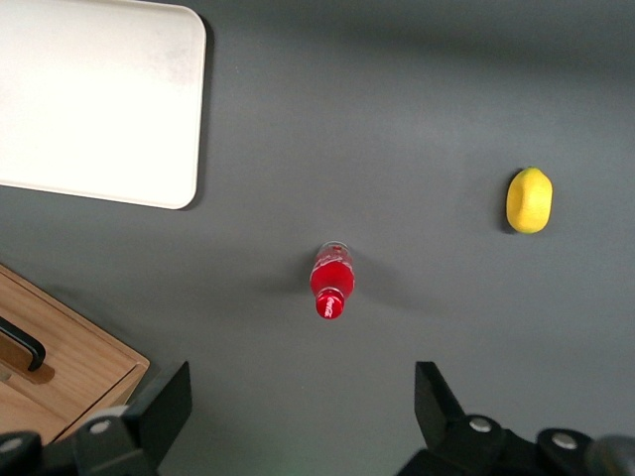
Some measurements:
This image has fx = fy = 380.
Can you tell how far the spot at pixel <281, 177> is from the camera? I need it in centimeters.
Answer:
54.3
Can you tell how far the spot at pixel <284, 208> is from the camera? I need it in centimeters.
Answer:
55.2
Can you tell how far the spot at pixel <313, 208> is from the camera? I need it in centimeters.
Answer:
54.9
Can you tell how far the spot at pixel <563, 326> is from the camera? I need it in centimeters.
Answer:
56.4
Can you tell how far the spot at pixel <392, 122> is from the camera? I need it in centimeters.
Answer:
51.8
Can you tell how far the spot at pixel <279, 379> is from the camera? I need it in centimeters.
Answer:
61.0
